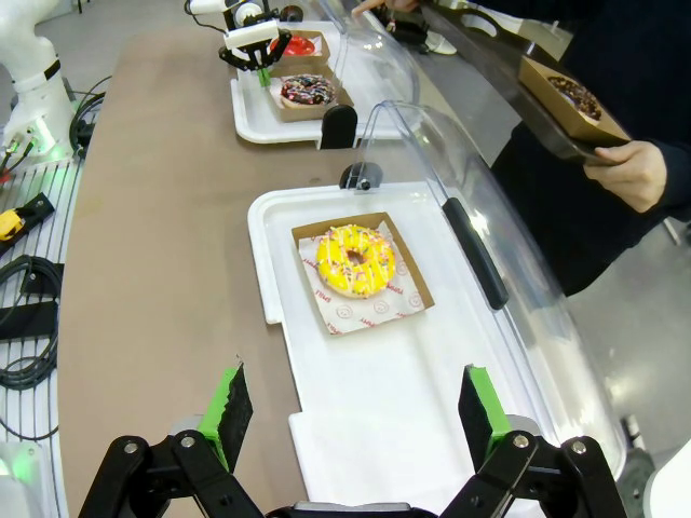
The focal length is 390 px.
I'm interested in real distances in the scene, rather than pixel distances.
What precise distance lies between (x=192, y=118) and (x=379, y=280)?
0.422 m

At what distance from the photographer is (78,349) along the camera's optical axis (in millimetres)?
361

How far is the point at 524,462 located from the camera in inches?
3.05

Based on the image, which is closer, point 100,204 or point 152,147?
point 100,204

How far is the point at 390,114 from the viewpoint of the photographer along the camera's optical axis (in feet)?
1.255

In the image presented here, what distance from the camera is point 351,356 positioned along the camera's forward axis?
413 mm

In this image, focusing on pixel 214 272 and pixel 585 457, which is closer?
pixel 585 457

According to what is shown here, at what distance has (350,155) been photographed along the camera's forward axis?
59.5cm

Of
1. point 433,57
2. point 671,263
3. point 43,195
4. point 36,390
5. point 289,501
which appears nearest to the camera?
point 289,501

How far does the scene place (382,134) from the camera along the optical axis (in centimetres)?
42.1

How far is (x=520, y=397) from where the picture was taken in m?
0.420

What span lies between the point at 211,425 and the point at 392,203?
47.4cm

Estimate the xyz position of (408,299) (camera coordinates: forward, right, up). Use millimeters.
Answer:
(457, 73, -37)

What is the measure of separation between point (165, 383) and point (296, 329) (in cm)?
15.3

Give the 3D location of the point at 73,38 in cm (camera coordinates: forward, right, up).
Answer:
(211.6, -211.8, 178.5)

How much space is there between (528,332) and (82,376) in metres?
0.530

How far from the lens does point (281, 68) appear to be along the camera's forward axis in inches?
26.36

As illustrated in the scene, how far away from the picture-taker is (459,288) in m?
0.487

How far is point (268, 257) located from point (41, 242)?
1.634 feet

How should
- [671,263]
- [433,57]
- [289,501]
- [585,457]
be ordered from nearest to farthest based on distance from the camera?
[585,457] → [289,501] → [671,263] → [433,57]

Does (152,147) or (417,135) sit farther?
(152,147)

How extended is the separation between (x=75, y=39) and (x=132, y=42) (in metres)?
2.437

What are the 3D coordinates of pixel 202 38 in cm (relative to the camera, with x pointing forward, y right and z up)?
(74.9, -33.1, 52.7)
